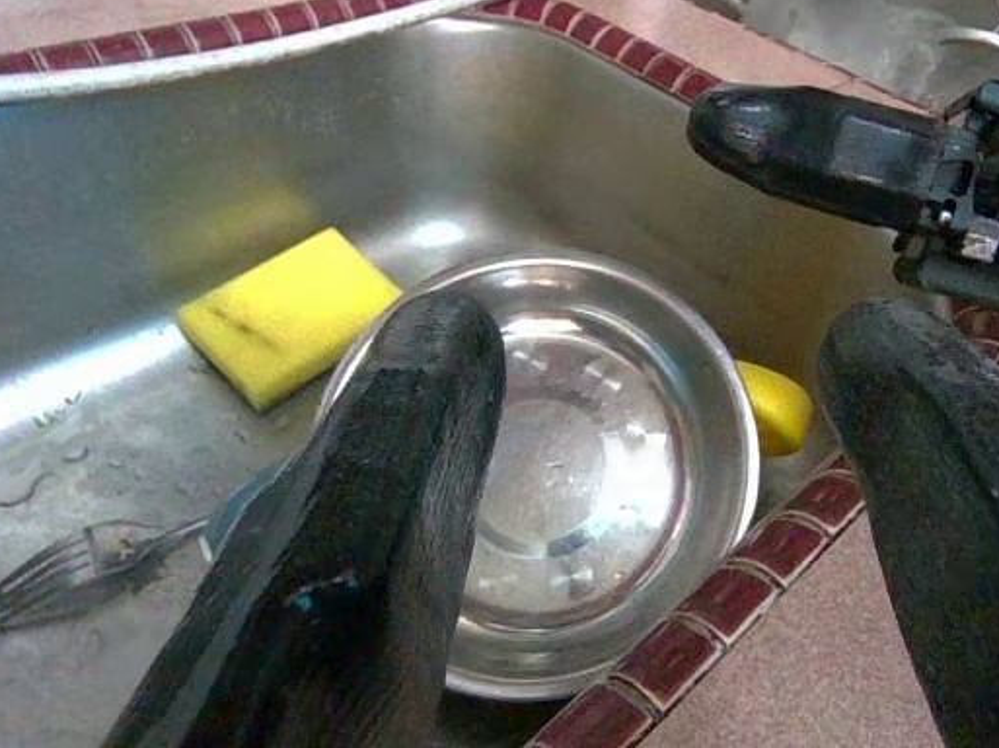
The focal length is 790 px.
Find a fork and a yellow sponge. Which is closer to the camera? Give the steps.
Fork: at (88, 563), depth ≈ 31.5 cm
Yellow sponge: at (275, 328), depth ≈ 39.1 cm
Compare the depths: 31.5 < 39.1
Closer: fork
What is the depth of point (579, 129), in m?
0.42
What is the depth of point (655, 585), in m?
0.26
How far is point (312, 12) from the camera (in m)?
0.38
